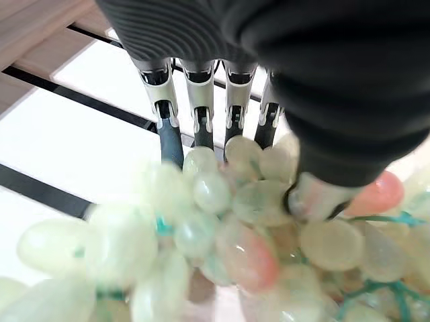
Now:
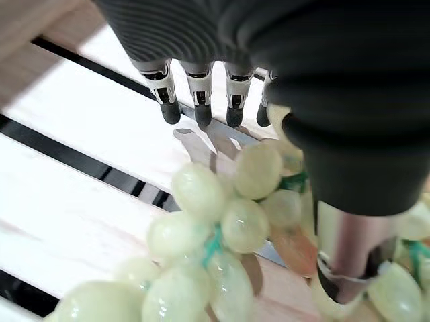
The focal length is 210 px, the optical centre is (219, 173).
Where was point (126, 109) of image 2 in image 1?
[101, 134]
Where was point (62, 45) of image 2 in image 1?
[35, 73]
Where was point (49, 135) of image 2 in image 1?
[15, 167]
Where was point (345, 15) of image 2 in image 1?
on the gripper
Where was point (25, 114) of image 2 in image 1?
out of view
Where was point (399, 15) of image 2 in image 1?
on the gripper
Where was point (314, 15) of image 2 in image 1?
on the gripper
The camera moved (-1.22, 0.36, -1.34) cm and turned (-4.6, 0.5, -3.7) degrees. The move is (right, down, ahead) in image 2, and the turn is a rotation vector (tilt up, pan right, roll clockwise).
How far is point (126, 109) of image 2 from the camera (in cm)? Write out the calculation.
Match in image 1: (101, 134)
Lens distortion: small
Corrected for the turn = (101, 134) rotated by (4.6, -0.5, 3.7) degrees = (100, 108)
Shift in x = 100 - 126 = -26 px
Pixels from centre = 100 - 219 = -119 px
Depth = (focal length · move right - pixels from centre · move ahead) / shift = (210 · (-1.22) - (-119) · (-1.34)) / (-26) = (-256.2 - 159.46) / (-26) = -415.66 / (-26) = 16.0 cm
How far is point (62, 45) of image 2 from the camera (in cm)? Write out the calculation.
Match in image 1: (35, 73)
Lens distortion: small
Corrected for the turn = (35, 73) rotated by (4.6, -0.5, 3.7) degrees = (31, 38)
Shift in x = 31 - 62 = -31 px
Pixels from centre = 31 - 219 = -188 px
Depth = (focal length · move right - pixels from centre · move ahead) / shift = (210 · (-1.22) - (-188) · (-1.34)) / (-31) = (-256.2 - 251.92) / (-31) = -508.12 / (-31) = 16.4 cm
